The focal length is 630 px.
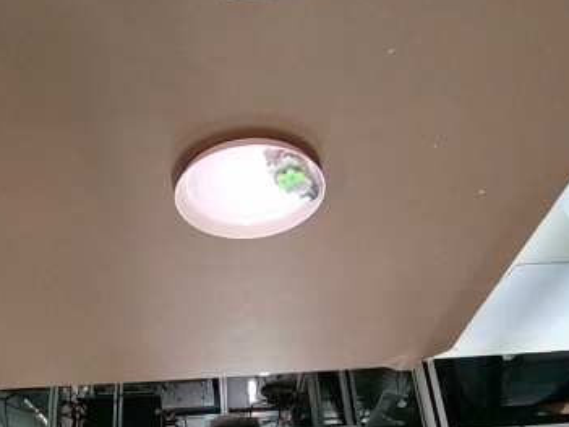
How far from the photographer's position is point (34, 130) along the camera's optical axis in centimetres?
66.3

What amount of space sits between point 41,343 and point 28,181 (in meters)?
0.469

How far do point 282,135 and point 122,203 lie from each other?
0.734 feet

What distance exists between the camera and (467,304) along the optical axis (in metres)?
1.126

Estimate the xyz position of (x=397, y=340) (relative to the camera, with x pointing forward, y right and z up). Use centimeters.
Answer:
(122.8, 22.0, -24.8)

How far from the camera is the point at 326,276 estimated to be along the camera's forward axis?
3.247 feet

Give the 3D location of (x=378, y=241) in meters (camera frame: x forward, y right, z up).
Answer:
(0.919, 0.133, -0.042)

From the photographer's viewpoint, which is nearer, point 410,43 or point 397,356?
point 410,43

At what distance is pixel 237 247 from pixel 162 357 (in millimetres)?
408

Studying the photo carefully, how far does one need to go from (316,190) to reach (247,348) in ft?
1.683

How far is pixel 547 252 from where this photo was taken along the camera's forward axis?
1018 millimetres

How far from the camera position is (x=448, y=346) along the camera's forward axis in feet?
4.191

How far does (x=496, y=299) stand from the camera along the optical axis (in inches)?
44.72

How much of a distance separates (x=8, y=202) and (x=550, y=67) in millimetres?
626

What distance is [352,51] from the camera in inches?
24.86

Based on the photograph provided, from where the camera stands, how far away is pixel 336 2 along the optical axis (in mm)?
585

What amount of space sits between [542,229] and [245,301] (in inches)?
18.26

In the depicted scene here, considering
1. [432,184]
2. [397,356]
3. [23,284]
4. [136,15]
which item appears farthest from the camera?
[397,356]

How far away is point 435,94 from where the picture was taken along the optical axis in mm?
695

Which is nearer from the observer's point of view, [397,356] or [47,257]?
[47,257]

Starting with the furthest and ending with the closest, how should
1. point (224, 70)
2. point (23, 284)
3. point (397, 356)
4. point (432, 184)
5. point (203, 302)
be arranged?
point (397, 356)
point (203, 302)
point (23, 284)
point (432, 184)
point (224, 70)

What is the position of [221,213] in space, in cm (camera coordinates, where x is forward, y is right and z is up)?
(80.9, -8.2, -0.1)

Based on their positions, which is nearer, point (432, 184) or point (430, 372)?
point (432, 184)
